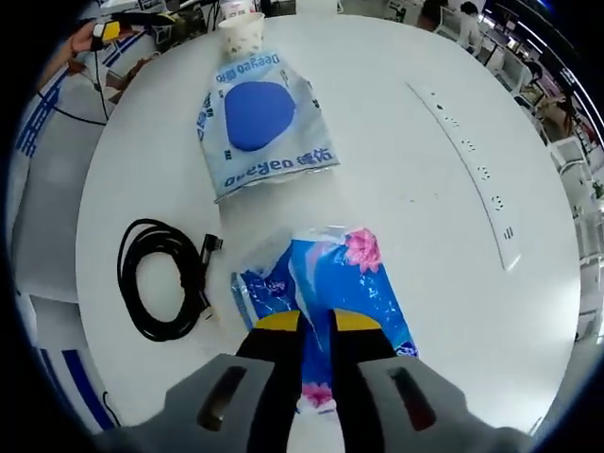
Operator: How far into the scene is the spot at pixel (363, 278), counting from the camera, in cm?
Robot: 11.2
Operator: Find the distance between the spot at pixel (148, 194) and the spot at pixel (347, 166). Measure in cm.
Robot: 20.7
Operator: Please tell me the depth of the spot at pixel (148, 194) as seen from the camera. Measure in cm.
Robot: 15.8
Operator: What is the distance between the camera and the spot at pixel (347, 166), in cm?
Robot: 17.1
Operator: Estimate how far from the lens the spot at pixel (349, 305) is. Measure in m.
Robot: 0.106
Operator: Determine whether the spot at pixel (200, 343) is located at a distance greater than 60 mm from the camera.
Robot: Yes
